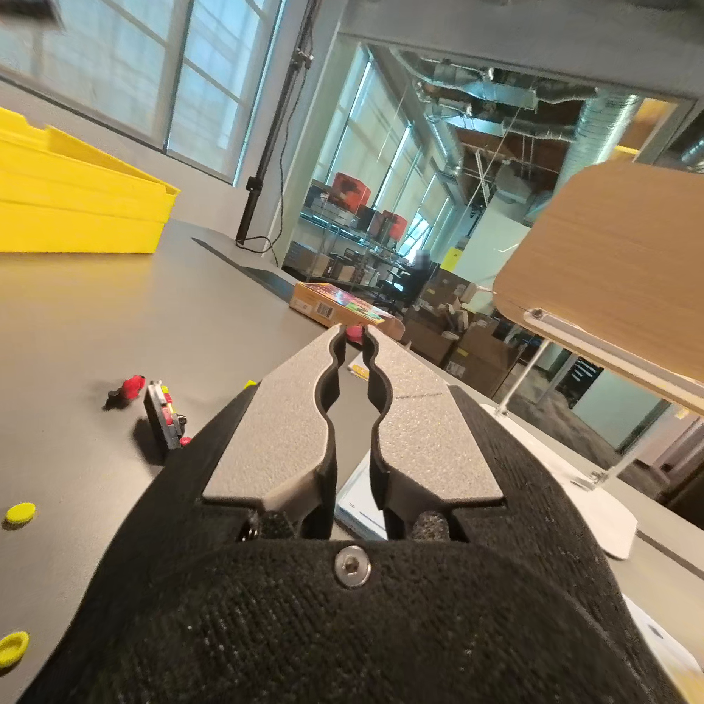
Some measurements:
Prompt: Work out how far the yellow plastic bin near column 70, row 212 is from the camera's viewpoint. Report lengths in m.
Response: 0.329 m

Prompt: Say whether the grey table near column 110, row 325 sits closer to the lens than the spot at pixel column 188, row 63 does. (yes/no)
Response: yes

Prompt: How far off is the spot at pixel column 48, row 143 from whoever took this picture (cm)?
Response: 45.1 cm

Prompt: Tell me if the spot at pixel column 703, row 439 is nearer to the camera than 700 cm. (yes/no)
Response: yes

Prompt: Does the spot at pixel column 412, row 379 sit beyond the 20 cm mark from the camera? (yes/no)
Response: no

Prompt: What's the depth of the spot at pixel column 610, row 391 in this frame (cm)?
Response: 373.8 cm

